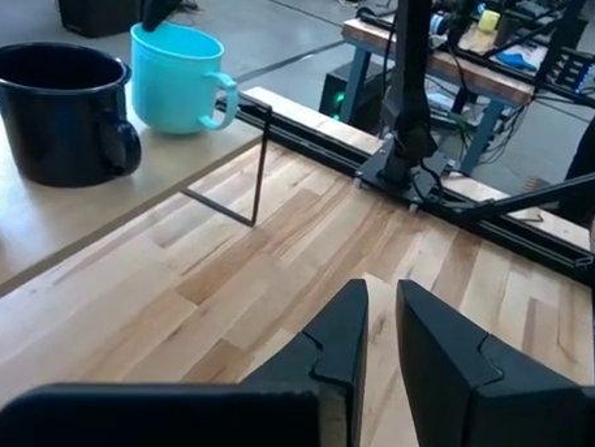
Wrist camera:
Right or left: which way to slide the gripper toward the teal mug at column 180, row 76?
Should be left.
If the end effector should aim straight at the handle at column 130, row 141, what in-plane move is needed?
You'd go 188 millimetres left and 5 millimetres up.
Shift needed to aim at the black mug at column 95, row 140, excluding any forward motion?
Jog 220 millimetres left and 6 millimetres up.
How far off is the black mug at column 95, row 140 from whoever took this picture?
Approximately 345 millimetres.
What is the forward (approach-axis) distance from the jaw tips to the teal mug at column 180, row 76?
About 337 millimetres.
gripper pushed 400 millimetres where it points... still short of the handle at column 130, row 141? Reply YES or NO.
NO
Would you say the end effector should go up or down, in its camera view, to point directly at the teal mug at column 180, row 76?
Go up.
